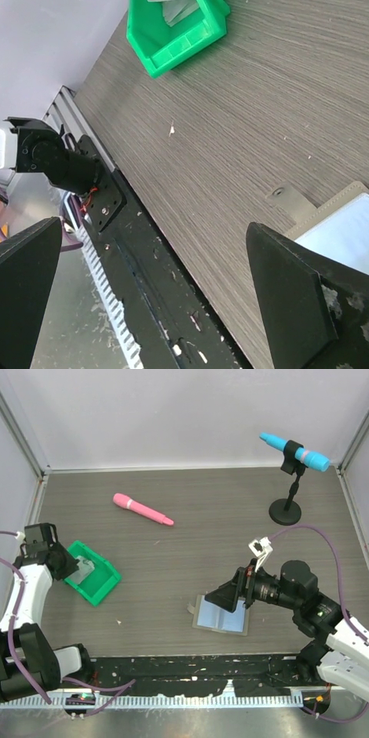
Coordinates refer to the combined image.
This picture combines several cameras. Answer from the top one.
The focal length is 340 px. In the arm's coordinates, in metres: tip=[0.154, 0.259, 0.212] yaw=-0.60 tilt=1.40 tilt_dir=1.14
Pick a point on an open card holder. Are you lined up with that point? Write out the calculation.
Open card holder: pixel (364, 235)
Going straight down, the gripper lands at: (321, 285)
Offset right in the image ≈ 0.042 m
Offset up in the image ≈ 0.030 m
Image right, in the arm's axes = (cos(yaw), sin(yaw)) = (cos(-0.60), sin(-0.60)) = (0.825, -0.565)
Image up, in the arm's axes = (-sin(yaw), cos(yaw)) = (0.565, 0.825)
Move = offset right × image right + offset up × image up = 0.042 × (0.825, -0.565) + 0.030 × (0.565, 0.825) = (0.052, 0.001) m
Goal = tip + move = (0.154, 0.259) + (0.052, 0.001) = (0.206, 0.260) m
Length of the move = √(0.052² + 0.001²) = 0.052 m
Lined up (within 0.02 m)? 0.052 ≥ 0.02, so no
